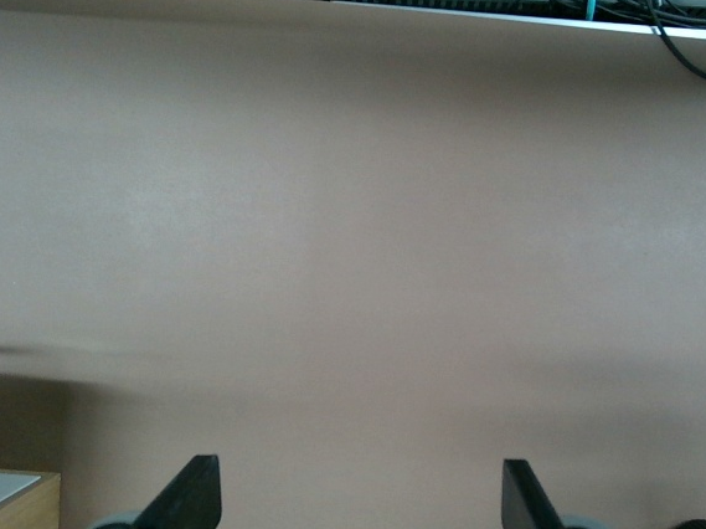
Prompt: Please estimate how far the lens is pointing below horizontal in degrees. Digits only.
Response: 85

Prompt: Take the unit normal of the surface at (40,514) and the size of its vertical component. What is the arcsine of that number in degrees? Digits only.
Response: 4

